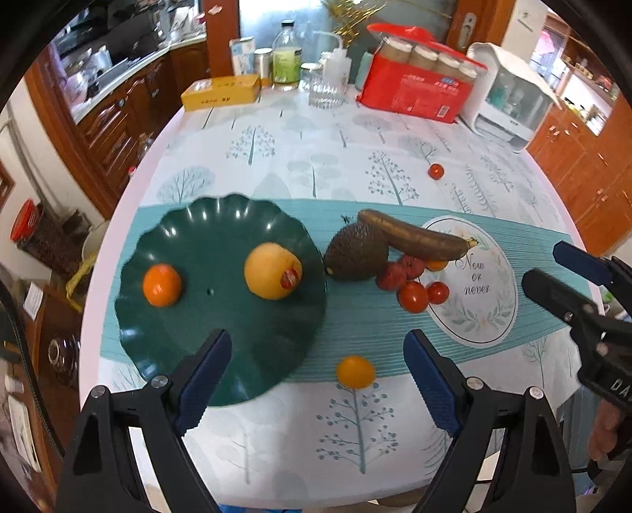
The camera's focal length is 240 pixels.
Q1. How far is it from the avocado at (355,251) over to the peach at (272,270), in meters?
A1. Best guess: 0.080 m.

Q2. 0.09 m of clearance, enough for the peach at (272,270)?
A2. yes

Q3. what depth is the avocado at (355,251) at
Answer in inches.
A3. That's 9.1 in.

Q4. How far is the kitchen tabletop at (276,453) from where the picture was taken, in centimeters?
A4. The kitchen tabletop at (276,453) sits about 18.3 cm away.

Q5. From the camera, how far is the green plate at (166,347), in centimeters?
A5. Its depth is about 20.9 cm.

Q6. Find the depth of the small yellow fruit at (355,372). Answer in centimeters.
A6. The small yellow fruit at (355,372) sits about 20.5 cm away.

